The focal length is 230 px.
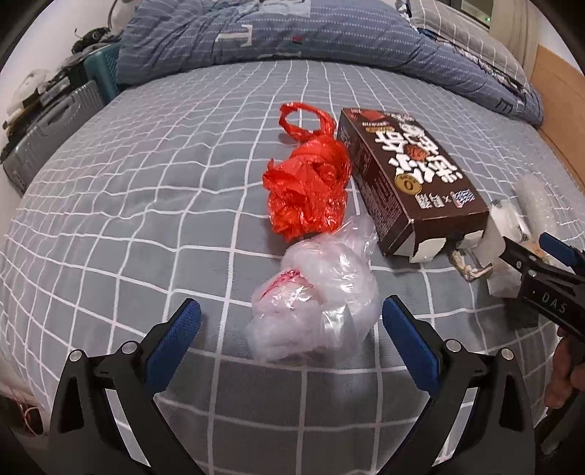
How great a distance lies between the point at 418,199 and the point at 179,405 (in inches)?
7.83

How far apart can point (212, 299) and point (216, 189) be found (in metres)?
0.109

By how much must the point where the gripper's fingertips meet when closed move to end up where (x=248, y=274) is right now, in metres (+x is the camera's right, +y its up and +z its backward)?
(-0.028, 0.012, -0.017)

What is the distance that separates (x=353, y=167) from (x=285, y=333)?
0.162 m

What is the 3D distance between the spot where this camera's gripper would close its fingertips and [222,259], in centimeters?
5.6

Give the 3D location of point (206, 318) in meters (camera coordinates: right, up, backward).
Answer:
(-0.052, -0.049, -0.127)

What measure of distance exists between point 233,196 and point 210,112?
0.755ft

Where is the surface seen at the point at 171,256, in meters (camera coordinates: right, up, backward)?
(-0.091, -0.012, -0.155)

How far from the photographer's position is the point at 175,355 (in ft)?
0.256

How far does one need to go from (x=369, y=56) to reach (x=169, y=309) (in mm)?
831

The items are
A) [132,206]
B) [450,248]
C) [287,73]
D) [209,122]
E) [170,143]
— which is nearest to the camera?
[450,248]

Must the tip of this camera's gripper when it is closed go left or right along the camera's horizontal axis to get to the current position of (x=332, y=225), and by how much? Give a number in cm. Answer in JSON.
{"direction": "right", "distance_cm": 2.6}

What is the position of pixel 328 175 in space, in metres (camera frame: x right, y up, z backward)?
(0.028, 0.046, -0.156)

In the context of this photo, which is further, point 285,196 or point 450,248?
point 450,248

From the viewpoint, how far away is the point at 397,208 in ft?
0.447

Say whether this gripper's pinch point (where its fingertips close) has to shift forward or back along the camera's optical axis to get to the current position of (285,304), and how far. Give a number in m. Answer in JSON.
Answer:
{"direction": "back", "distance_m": 0.037}

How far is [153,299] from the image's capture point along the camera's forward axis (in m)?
0.133

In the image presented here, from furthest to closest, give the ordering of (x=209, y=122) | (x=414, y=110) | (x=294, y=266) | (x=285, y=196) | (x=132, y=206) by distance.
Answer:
1. (x=414, y=110)
2. (x=209, y=122)
3. (x=132, y=206)
4. (x=285, y=196)
5. (x=294, y=266)

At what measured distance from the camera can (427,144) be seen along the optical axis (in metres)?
0.170

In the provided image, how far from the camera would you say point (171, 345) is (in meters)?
0.076

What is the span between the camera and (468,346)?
0.366 feet

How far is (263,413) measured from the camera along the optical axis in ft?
0.311

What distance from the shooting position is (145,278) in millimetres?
142

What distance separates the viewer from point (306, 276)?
0.098 metres

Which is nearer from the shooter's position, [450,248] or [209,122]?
[450,248]

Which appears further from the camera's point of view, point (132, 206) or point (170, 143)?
point (170, 143)
